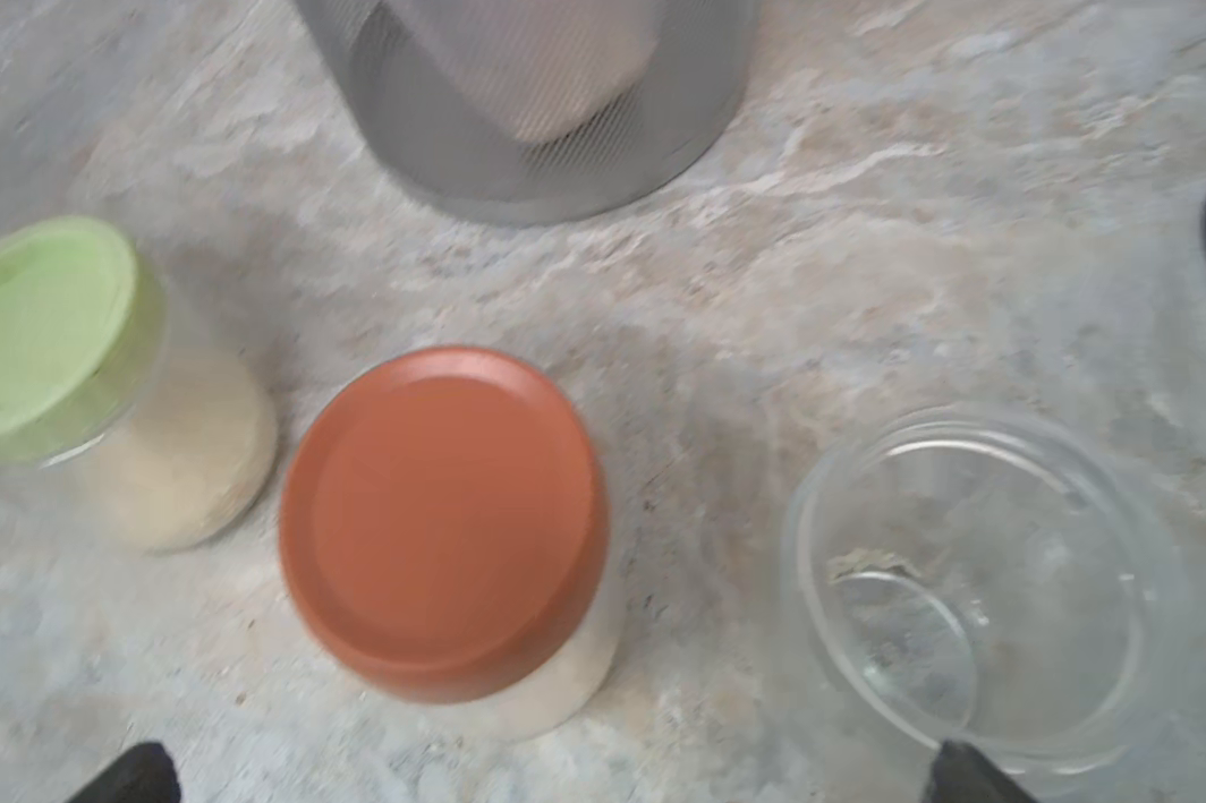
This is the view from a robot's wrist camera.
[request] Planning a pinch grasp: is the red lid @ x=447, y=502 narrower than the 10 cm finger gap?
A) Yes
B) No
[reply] A
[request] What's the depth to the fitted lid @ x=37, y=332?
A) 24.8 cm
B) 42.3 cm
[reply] A
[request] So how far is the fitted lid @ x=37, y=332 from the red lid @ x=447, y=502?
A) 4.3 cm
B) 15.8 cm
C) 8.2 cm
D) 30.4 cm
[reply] B
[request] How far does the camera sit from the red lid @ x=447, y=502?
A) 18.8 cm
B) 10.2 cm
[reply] A
